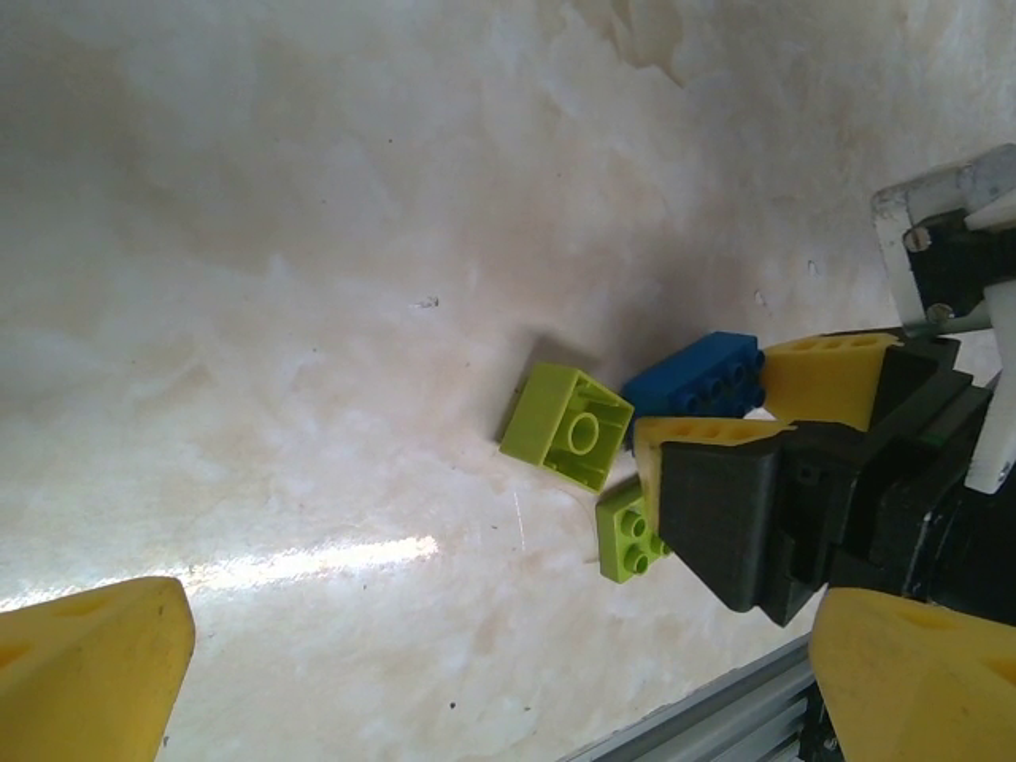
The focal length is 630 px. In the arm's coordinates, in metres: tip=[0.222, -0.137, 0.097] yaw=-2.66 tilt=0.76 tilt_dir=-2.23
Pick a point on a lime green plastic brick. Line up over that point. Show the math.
Lime green plastic brick: pixel (569, 421)
Spot straight below the gripper: (282, 478)
Error right in the picture ≈ 0.082 m
Error up in the picture ≈ 0.007 m
Picture right, in the arm's axes = (cos(yaw), sin(yaw)) = (cos(-2.66), sin(-2.66)) = (-0.886, -0.463)
Picture up, in the arm's axes = (-sin(yaw), cos(yaw)) = (0.463, -0.886)
Move = error right · picture right + error up · picture up = 0.082 · (-0.886, -0.463) + 0.007 · (0.463, -0.886) = (-0.069, -0.044) m
Goal = tip + move = (0.222, -0.137) + (-0.069, -0.044) = (0.153, -0.181) m
Length of the move = √((-0.069)² + (-0.044)²) = 0.082 m
Lined up already (within 0.02 m)? 0.082 ≥ 0.02, so no
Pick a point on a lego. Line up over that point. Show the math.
Lego: pixel (710, 380)
Spot straight below the gripper: (282, 478)
Error right in the picture ≈ 0.149 m
Error up in the picture ≈ 0.013 m
Picture right, in the arm's axes = (cos(yaw), sin(yaw)) = (cos(-2.66), sin(-2.66)) = (-0.886, -0.463)
Picture up, in the arm's axes = (-sin(yaw), cos(yaw)) = (0.463, -0.886)
Move = error right · picture right + error up · picture up = 0.149 · (-0.886, -0.463) + 0.013 · (0.463, -0.886) = (-0.126, -0.081) m
Goal = tip + move = (0.222, -0.137) + (-0.126, -0.081) = (0.096, -0.218) m
Length of the move = √((-0.126)² + (-0.081)²) = 0.150 m
Lined up already (within 0.02 m)? 0.150 ≥ 0.02, so no
